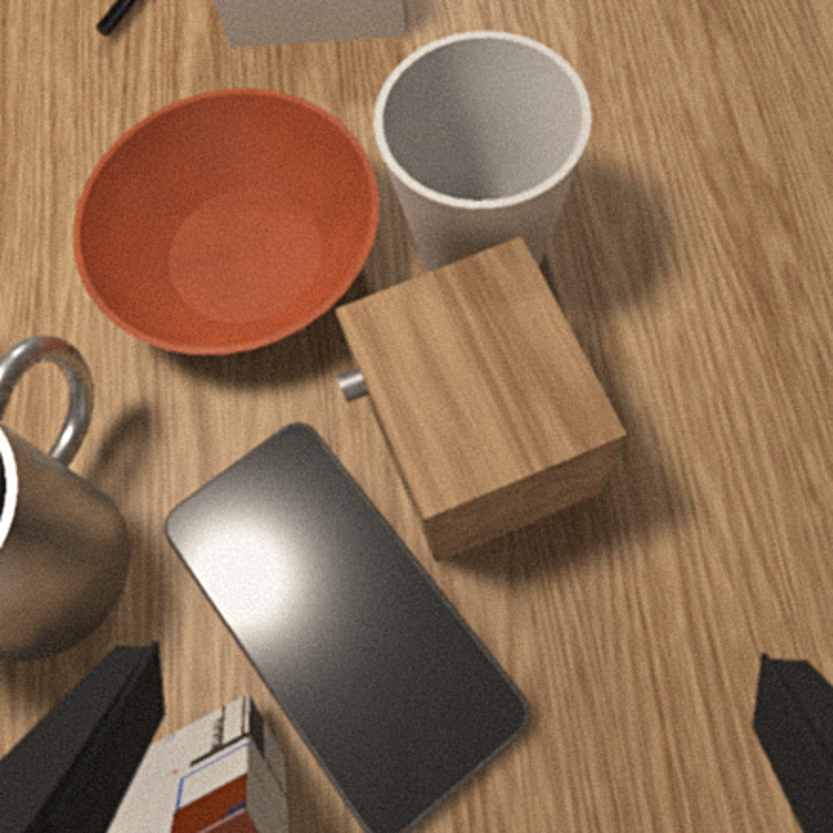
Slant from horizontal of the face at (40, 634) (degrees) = 90
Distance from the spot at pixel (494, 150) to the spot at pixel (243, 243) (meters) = 0.12
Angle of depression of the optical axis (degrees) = 70
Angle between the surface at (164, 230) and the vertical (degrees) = 53
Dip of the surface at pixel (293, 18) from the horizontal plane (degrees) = 90
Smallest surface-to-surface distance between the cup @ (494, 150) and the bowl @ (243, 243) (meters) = 0.01
